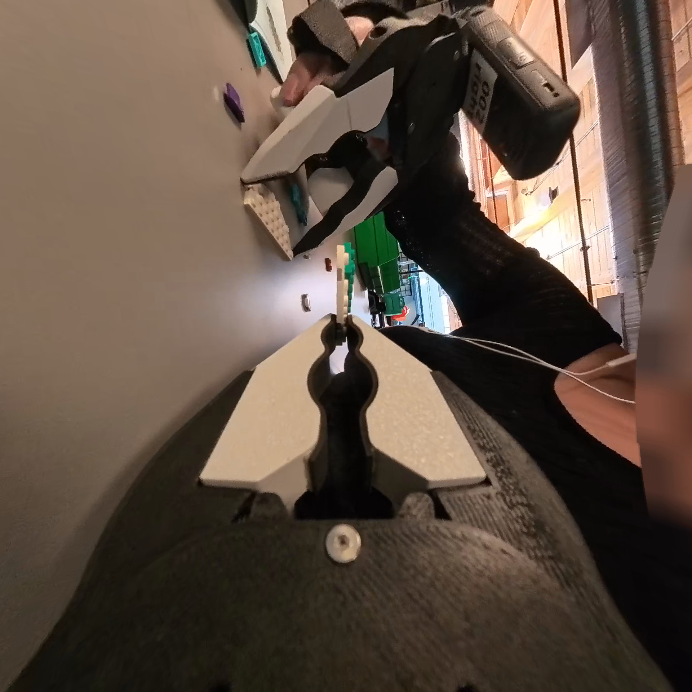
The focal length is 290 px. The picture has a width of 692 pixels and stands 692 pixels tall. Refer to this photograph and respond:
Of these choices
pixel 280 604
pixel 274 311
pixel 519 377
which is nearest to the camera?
pixel 280 604

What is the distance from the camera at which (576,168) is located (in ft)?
10.835

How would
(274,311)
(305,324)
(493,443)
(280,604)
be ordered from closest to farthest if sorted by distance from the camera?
1. (280,604)
2. (493,443)
3. (274,311)
4. (305,324)

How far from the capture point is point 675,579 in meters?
0.162

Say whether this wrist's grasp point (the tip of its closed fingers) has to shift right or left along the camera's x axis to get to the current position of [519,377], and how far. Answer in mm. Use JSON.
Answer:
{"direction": "right", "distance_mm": 163}

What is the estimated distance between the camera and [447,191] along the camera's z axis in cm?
34.4

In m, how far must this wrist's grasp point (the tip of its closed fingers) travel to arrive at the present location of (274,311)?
0.059

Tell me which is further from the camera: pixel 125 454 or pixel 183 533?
pixel 125 454

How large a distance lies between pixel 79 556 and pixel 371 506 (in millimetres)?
165

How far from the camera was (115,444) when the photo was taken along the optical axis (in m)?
0.076

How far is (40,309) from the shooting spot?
63 mm

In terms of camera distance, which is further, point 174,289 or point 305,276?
point 305,276

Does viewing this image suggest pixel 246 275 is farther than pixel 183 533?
Yes

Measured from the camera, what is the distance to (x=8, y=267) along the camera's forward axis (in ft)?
0.193

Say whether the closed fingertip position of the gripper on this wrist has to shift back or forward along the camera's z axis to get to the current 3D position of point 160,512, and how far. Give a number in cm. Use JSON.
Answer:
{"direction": "back", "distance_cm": 9.4}

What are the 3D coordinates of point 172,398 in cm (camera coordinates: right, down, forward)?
(-5.7, 1.8, 9.6)

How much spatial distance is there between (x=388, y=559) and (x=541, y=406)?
0.840ft

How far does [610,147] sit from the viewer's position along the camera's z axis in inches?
88.29

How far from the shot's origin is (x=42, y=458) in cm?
6.0

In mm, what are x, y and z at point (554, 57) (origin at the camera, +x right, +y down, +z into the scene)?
(2655, -3668, 3691)

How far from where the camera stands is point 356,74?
0.148m

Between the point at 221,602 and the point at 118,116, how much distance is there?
0.127m

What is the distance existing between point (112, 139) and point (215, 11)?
0.137 metres

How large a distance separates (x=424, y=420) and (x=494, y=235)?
385 millimetres

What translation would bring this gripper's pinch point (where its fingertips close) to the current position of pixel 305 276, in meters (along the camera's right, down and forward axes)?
(-0.037, -0.048, 0.114)

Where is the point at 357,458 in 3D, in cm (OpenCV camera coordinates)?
(0.9, 8.5, 21.9)

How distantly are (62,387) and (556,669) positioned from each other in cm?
10.1
